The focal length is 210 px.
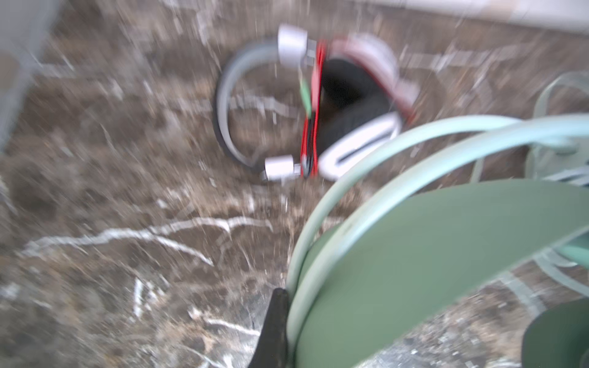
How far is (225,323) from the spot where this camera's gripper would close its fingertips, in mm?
204

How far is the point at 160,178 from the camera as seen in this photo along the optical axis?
0.28 meters

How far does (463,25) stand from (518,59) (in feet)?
0.34

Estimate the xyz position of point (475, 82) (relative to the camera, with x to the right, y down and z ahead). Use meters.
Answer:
(0.292, -0.152, 0.328)

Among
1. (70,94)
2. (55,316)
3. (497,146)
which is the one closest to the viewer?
(497,146)

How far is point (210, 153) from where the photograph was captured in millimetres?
286

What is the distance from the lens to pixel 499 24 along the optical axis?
0.35 meters

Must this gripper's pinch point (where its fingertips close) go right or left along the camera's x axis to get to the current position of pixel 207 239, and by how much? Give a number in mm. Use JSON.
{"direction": "left", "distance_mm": 108}

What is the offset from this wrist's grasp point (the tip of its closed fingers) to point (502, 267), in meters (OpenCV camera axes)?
(0.049, -0.033, -0.047)

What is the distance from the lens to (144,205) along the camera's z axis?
27.0 centimetres

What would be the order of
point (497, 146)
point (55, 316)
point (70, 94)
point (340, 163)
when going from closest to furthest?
point (497, 146) → point (340, 163) → point (55, 316) → point (70, 94)

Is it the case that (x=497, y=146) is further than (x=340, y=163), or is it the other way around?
(x=340, y=163)

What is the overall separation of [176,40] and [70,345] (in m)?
0.40

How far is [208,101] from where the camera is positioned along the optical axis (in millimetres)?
300

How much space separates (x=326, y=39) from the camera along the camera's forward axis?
33.0cm

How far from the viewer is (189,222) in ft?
0.88

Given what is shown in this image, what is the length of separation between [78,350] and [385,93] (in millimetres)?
436

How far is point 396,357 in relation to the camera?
0.821 ft

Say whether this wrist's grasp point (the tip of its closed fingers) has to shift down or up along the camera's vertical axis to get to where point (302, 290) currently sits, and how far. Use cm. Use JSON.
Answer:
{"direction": "up", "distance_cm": 1.7}

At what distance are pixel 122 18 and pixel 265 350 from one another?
1.522 ft

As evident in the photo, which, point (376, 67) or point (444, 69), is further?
point (444, 69)

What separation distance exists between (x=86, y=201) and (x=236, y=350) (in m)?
0.26

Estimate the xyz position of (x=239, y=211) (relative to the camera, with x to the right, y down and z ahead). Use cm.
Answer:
(-7.0, 3.4, 27.4)

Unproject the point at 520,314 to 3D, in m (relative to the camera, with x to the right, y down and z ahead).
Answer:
(0.295, 0.158, 0.265)

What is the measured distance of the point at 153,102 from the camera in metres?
0.30

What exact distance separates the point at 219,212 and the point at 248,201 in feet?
0.14
